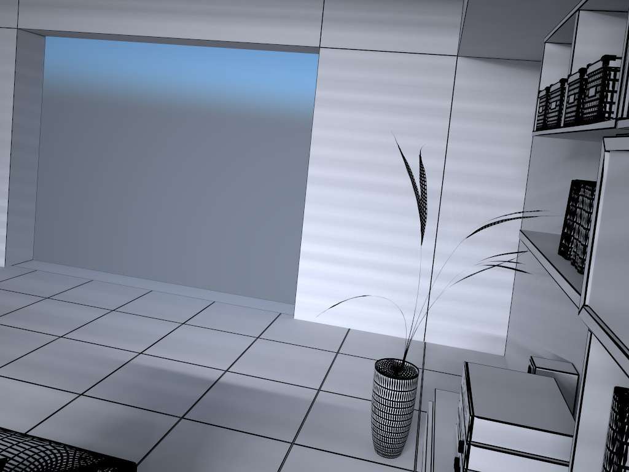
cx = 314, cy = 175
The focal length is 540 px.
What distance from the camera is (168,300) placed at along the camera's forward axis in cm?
462

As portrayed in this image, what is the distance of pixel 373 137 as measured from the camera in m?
4.25

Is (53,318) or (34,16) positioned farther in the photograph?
(34,16)

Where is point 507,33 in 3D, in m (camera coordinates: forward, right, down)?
(3.12, 1.11, -0.82)

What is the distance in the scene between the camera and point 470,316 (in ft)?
13.6

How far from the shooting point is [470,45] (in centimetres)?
359

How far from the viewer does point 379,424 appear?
8.55ft

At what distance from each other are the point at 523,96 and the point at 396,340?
2.09 metres

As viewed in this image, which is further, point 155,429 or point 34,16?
point 34,16

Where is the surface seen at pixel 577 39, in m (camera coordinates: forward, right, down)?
(1.70, 0.83, -0.43)

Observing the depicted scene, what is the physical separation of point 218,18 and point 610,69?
12.0ft

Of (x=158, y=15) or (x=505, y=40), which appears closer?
(x=505, y=40)

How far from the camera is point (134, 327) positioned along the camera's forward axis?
3974 mm

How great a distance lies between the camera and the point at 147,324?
405 cm

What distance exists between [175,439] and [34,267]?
10.9ft

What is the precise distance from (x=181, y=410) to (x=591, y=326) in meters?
2.39

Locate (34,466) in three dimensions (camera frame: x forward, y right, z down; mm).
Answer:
(1506, -780, 807)

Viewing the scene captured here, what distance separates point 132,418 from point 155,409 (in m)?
0.13

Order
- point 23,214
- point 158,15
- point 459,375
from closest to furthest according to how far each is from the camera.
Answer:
1. point 459,375
2. point 158,15
3. point 23,214

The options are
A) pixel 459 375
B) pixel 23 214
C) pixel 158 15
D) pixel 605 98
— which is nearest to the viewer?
pixel 605 98

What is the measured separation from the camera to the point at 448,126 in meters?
4.12

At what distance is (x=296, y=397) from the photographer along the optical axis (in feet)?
10.4

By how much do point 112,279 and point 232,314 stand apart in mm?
1394
